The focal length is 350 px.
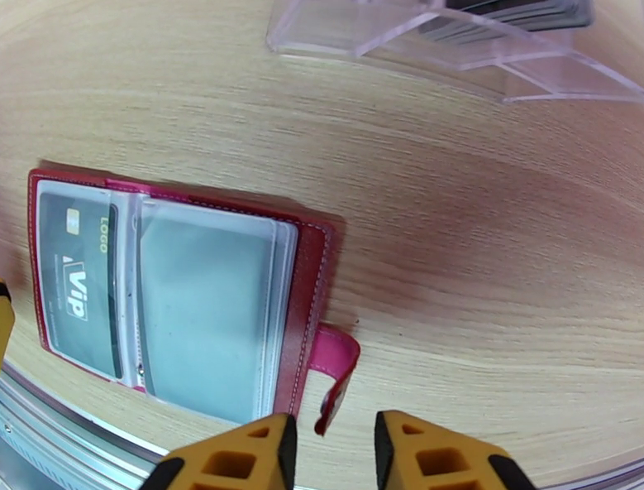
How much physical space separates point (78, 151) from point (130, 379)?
0.11m

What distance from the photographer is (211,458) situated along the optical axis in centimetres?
6.3

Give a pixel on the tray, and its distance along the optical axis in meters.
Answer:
[485,60], 0.108 meters

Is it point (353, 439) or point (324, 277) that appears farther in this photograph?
point (353, 439)

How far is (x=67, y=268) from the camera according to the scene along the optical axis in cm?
13.0

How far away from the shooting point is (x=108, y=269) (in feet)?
0.42

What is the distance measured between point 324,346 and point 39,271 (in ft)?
0.50

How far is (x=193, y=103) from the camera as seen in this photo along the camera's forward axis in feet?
0.39

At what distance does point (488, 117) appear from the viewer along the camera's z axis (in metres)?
0.11

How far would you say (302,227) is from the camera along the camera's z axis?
0.12 m

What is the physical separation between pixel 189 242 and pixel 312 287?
0.05 metres

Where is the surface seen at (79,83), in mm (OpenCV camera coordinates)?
(-115, -77, 117)

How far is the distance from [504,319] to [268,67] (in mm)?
139

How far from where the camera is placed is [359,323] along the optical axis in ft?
0.45

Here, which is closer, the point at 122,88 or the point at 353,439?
the point at 122,88

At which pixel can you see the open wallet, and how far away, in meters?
(312, 267), 0.127 meters

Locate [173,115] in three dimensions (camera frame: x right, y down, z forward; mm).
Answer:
(-59, -51, 120)

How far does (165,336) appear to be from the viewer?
133mm
